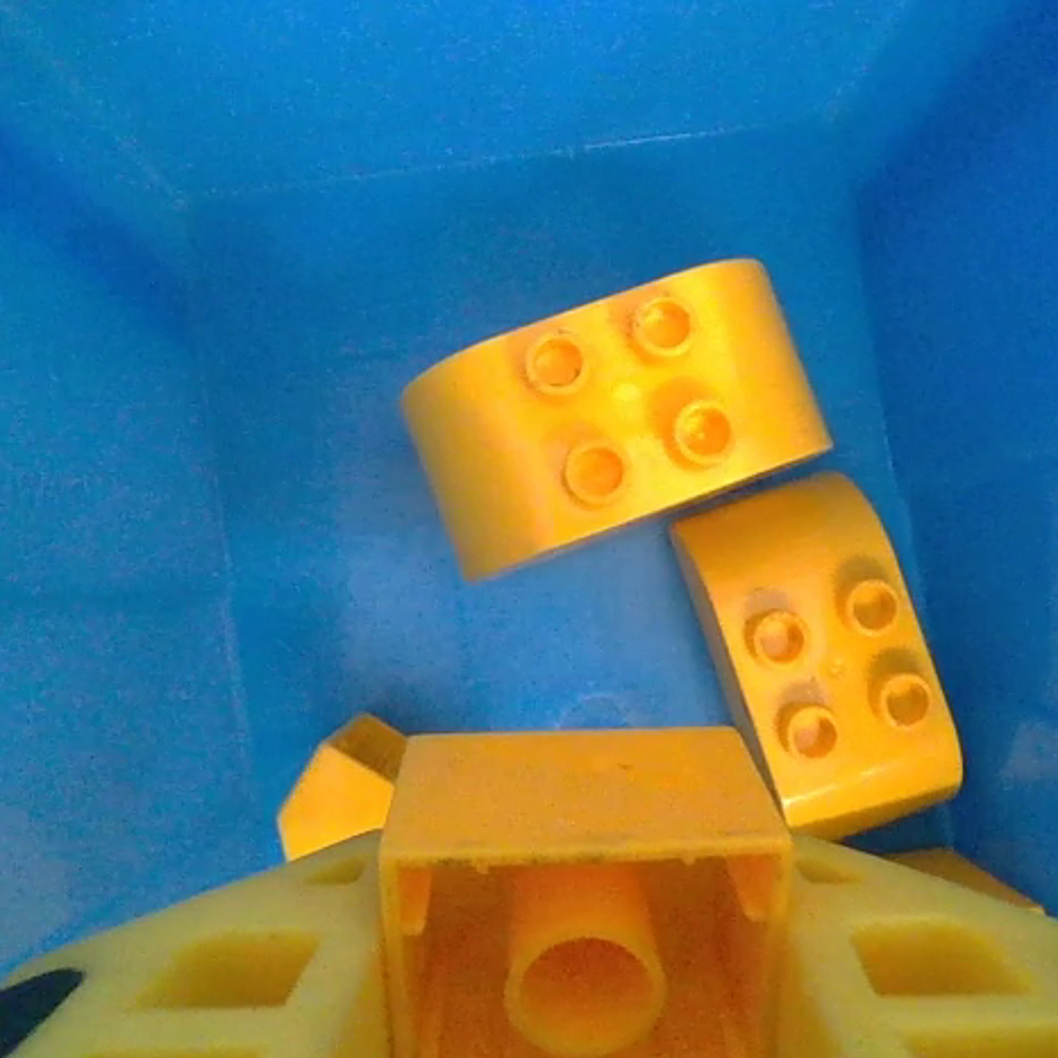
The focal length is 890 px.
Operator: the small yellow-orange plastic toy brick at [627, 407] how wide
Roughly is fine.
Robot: 3cm
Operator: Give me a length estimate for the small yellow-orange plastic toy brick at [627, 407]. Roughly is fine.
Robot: 6cm
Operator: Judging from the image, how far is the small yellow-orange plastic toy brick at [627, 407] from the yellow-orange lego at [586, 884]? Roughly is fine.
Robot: 7cm
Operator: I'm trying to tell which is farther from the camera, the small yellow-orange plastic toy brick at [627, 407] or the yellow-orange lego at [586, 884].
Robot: The small yellow-orange plastic toy brick
